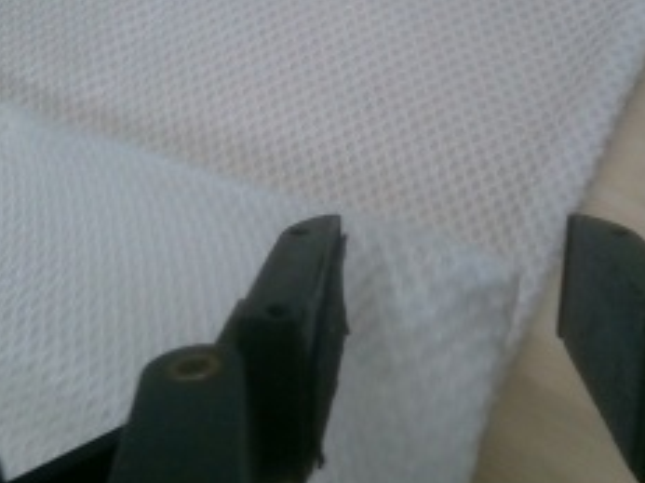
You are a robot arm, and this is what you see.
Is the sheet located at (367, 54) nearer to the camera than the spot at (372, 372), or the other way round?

spot at (372, 372)

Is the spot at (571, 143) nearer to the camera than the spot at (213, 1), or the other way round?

spot at (571, 143)

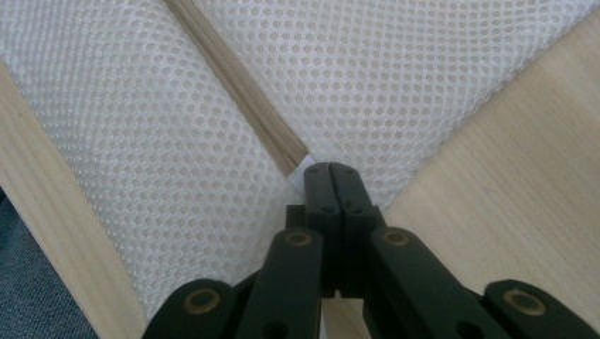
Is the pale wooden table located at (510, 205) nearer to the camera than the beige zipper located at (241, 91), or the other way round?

beige zipper

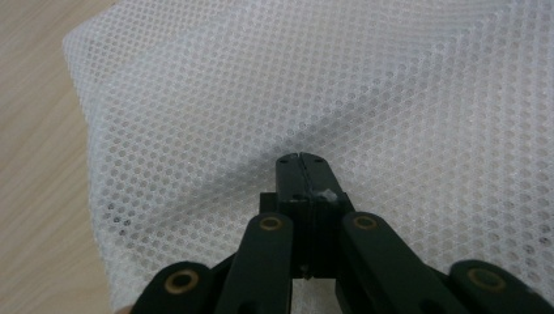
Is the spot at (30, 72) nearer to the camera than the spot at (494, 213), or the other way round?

spot at (494, 213)

